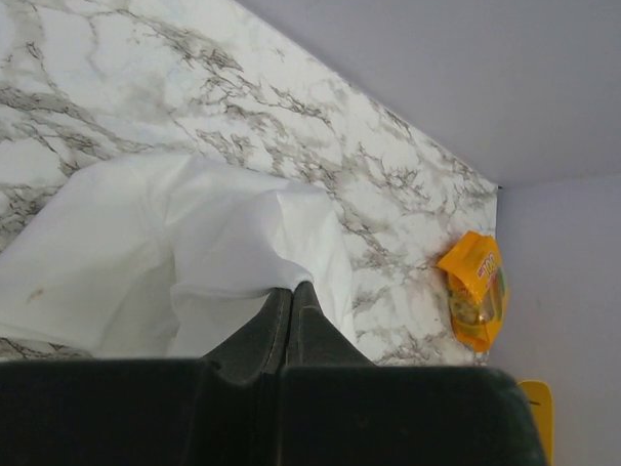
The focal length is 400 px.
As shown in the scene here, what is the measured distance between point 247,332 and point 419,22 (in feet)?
1.55

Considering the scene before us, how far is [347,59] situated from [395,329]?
1.314ft

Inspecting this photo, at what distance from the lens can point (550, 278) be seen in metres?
0.82

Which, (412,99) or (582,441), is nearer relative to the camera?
(412,99)

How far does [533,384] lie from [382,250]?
39.7 cm

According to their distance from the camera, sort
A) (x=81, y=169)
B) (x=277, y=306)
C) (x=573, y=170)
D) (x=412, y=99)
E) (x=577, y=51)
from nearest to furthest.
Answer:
(x=277, y=306), (x=81, y=169), (x=577, y=51), (x=412, y=99), (x=573, y=170)

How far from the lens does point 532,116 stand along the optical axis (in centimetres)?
61.6

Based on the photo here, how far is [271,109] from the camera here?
486 mm

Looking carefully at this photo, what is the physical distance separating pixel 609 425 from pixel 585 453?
0.07 metres

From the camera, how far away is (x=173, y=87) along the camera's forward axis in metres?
0.41

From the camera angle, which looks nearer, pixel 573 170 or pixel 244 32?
pixel 244 32

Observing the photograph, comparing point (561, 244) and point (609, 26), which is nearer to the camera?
point (609, 26)

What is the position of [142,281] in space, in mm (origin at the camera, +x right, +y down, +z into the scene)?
(-150, 43, 359)

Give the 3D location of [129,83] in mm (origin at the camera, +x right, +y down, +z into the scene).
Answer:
(-170, -140, 377)

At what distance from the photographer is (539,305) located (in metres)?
0.83

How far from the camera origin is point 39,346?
317 mm

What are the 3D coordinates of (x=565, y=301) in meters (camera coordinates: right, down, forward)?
(0.511, 0.138, 0.794)

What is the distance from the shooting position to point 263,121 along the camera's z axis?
0.48 meters

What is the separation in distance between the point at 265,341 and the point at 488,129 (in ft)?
2.28

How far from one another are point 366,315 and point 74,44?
0.46m

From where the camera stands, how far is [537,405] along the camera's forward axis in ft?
2.44

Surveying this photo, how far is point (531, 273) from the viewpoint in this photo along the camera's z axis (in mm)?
853

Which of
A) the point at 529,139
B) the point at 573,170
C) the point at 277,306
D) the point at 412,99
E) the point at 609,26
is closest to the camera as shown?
the point at 277,306
